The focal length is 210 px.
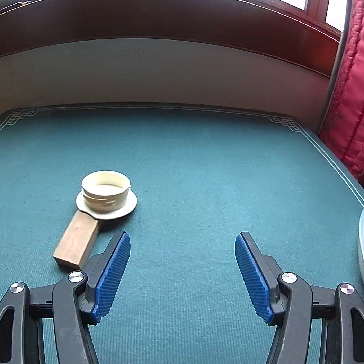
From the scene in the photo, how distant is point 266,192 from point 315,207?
80mm

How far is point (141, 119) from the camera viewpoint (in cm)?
38.7

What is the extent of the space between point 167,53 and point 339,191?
42.0cm

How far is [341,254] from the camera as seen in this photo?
0.643 feet

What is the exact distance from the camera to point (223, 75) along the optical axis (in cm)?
42.7

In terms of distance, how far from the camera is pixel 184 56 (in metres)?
0.39

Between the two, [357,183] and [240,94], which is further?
[240,94]

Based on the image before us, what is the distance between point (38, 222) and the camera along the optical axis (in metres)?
0.19

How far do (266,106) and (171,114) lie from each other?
25.3cm

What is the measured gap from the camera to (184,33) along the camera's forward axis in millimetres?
353

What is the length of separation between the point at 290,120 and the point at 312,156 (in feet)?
0.53

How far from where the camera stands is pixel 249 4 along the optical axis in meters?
0.31

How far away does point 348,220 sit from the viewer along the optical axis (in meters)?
0.24

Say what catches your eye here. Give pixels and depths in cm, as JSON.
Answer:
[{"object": "wooden block", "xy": [77, 245], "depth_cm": 16.7}, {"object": "green table", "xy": [198, 169], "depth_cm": 28.9}, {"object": "cream round cap", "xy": [106, 195], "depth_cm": 19.1}]

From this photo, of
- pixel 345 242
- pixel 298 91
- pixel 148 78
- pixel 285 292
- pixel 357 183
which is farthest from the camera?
pixel 298 91

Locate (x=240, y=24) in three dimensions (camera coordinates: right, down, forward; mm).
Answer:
(120, -325, 341)

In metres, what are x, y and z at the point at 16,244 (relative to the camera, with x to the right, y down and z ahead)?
(-0.172, 0.066, 0.165)

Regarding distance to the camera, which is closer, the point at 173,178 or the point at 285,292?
the point at 285,292
